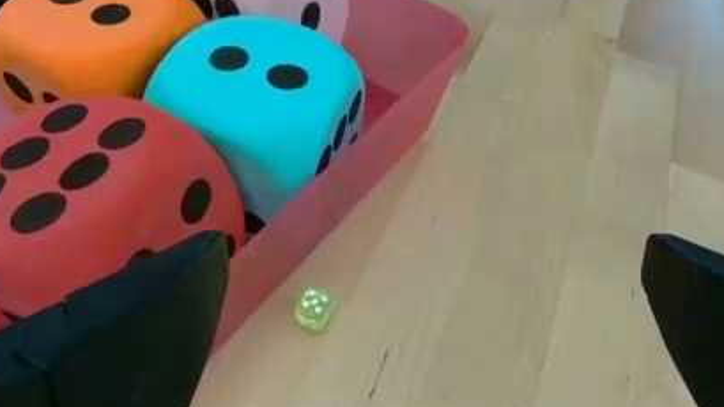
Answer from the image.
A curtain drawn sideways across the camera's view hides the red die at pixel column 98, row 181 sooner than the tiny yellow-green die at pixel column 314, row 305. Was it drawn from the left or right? left
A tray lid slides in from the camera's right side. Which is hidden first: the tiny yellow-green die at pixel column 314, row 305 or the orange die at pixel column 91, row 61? the tiny yellow-green die
